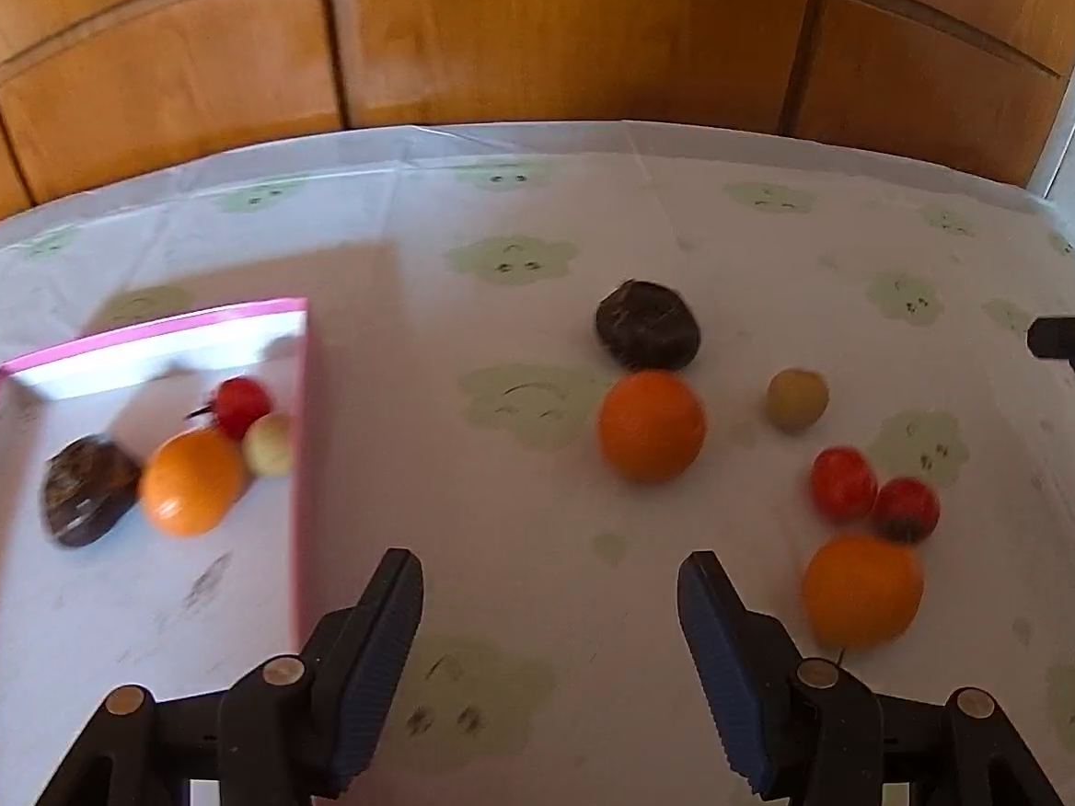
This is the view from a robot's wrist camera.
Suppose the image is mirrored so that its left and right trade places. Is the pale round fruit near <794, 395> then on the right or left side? Left
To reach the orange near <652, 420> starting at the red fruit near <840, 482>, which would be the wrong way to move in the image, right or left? Right
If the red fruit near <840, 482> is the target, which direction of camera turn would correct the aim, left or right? Right
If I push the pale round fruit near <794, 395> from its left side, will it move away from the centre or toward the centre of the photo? Away from the centre
